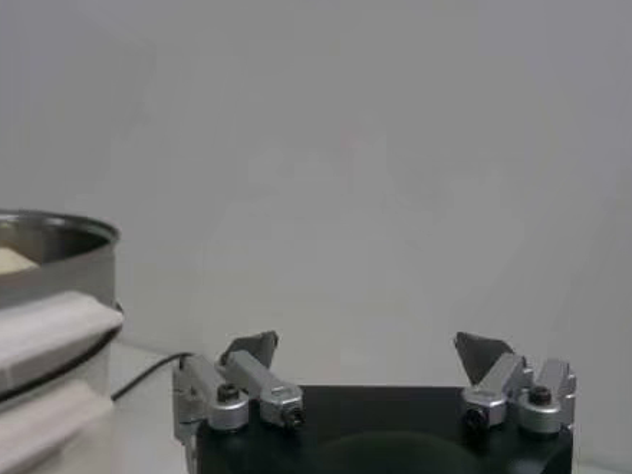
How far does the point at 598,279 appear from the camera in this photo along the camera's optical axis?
43.0cm

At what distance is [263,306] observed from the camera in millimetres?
597

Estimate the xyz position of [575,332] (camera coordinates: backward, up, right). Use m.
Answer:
(-0.447, -0.094, 0.255)

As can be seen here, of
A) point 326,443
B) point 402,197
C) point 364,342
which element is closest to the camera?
point 326,443

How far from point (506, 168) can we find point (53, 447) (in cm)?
43.3

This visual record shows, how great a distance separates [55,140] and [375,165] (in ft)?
1.64

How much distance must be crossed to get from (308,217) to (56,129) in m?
0.42

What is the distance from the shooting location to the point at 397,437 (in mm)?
137

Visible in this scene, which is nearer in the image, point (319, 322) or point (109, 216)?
point (319, 322)

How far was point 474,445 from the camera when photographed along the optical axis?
5.31 inches

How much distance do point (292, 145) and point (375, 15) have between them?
167 millimetres

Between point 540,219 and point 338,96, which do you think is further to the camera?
point 338,96

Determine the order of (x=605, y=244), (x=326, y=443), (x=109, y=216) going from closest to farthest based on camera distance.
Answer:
1. (x=326, y=443)
2. (x=605, y=244)
3. (x=109, y=216)

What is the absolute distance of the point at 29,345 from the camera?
25.0cm

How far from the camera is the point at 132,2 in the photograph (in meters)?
0.62

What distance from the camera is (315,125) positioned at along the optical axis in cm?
53.1

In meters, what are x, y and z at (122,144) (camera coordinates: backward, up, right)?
(-0.660, 0.127, -0.264)

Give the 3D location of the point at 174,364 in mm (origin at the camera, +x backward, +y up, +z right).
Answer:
(-649, -171, -190)

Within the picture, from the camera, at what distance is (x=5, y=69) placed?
739 millimetres

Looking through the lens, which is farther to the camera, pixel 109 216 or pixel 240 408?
pixel 109 216

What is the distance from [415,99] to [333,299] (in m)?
0.24

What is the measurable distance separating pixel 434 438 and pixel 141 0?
0.65 m

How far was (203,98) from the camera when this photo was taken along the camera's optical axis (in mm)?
592
